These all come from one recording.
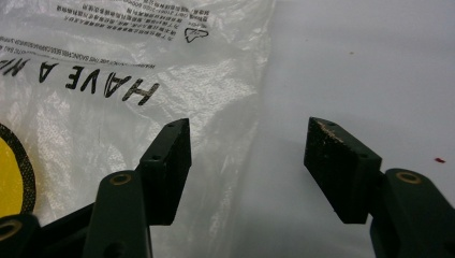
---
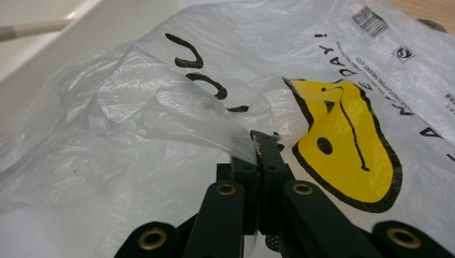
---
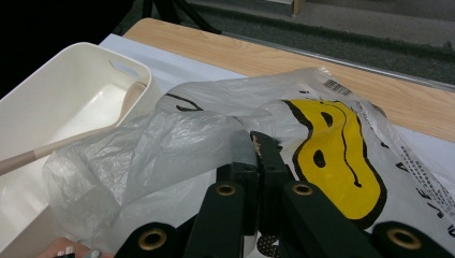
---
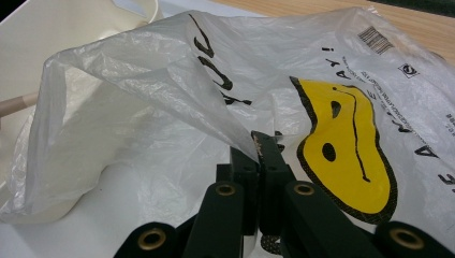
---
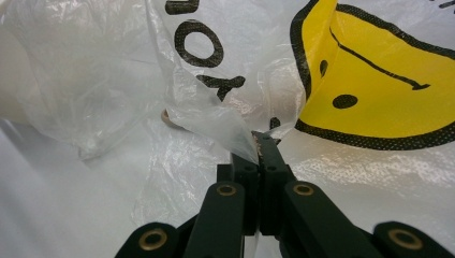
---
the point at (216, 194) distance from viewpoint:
0.068m
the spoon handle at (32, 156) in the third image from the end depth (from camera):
0.295m
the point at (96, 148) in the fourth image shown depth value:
0.235m
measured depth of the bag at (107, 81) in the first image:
0.153m
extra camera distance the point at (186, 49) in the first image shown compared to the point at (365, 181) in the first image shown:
0.092m
